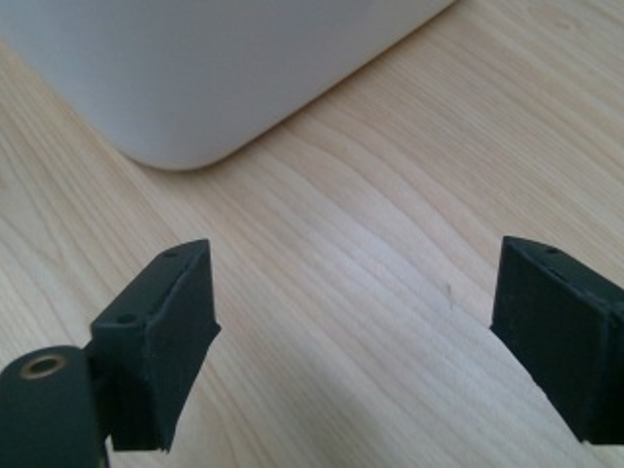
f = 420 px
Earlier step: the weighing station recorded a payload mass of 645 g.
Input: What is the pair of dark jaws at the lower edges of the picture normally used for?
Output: They are normally used for grasping and holding objects.
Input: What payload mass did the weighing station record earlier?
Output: 645 g.
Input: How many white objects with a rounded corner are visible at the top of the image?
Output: One white object.
Input: Please verify whether the lens is less than 7 centimeters from pixel (246, 375). (Y/N)
Output: N
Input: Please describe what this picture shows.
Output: The picture shows a light wood-grain surface with part of a smooth white object with a rounded corner at the upper left and two dark gripper jaws at the lower left and right.
Input: Which is further into the scene, pixel (231, 219) or the white bin at pixel (190, 67)?
Output: pixel (231, 219)
